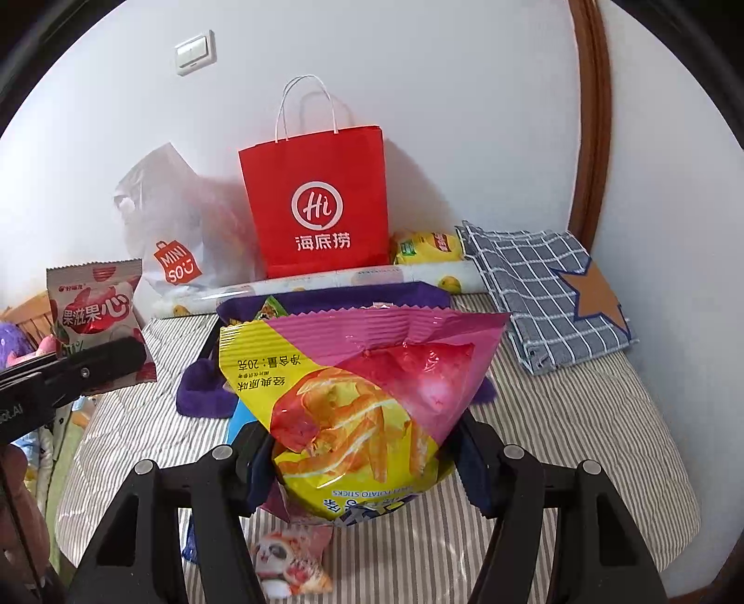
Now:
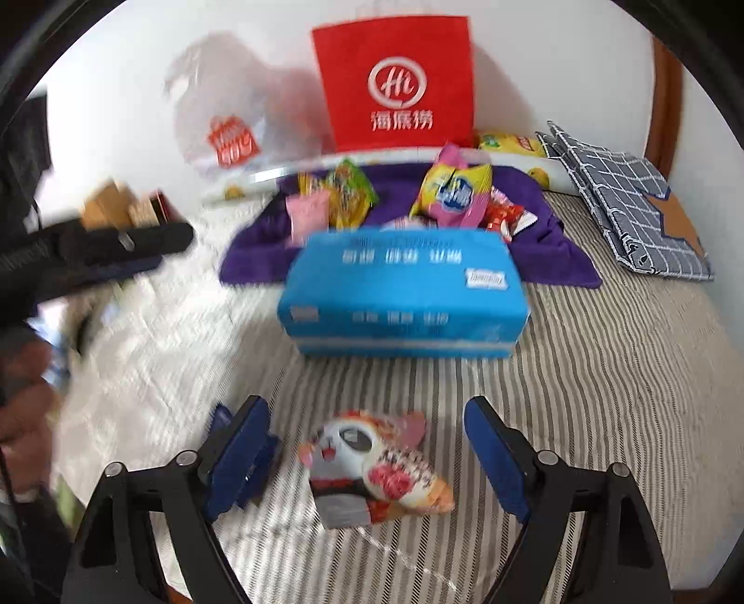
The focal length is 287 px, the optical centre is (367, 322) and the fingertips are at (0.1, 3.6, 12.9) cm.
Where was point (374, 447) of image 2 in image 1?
[288, 557]
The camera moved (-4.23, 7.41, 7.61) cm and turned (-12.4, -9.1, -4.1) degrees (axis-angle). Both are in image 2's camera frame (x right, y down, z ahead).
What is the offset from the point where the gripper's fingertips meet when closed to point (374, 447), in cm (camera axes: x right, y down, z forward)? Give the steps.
In image 1: (288, 557)
Lens distortion: too large to triangulate
Depth by eye ≈ 10.8 cm
Right of the camera ≈ 0.3 cm
Down from the camera ≈ 5.0 cm
From the fingertips = (right, down, depth) - fingertips = (0.3, 5.0, 10.8) - (0.1, 3.6, 12.9) = (0.2, 1.4, -2.1) cm
Would the fingertips close on that exact spot? yes
